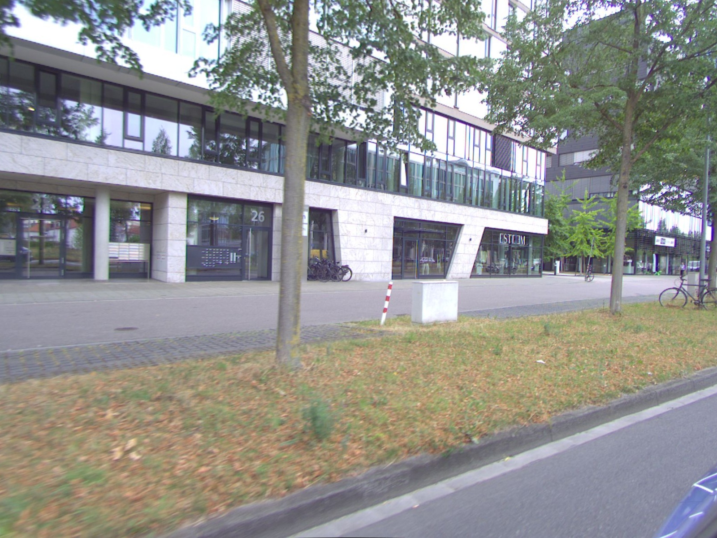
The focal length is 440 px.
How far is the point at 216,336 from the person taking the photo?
7605 mm

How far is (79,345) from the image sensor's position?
656cm

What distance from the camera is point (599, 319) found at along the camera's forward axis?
10031 mm

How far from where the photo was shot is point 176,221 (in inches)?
677

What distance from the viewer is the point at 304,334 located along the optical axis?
798 centimetres

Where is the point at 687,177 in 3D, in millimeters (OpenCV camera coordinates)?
(13542, -3641, 18514)

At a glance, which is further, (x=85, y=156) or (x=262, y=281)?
(x=262, y=281)

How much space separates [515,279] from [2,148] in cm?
2614

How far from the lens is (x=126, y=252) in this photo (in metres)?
17.6

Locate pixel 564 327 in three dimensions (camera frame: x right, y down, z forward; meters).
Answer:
(4.11, 1.12, 8.96)

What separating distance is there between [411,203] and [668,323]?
53.7ft

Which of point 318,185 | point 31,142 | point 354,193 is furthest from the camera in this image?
point 354,193

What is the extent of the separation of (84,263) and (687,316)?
68.5 ft

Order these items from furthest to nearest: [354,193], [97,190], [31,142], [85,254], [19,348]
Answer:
1. [354,193]
2. [85,254]
3. [97,190]
4. [31,142]
5. [19,348]

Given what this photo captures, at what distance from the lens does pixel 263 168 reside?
19.4 m

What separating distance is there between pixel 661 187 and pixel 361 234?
12.7 metres

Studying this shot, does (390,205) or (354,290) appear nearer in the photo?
(354,290)

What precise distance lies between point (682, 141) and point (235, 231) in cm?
1914

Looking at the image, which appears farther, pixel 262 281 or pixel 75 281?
pixel 262 281

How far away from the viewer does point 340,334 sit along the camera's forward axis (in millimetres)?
8072

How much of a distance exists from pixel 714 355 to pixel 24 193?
20248mm

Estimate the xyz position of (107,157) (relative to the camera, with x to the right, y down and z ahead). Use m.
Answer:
(-8.72, -3.71, 15.25)

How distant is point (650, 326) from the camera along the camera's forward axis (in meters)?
9.38
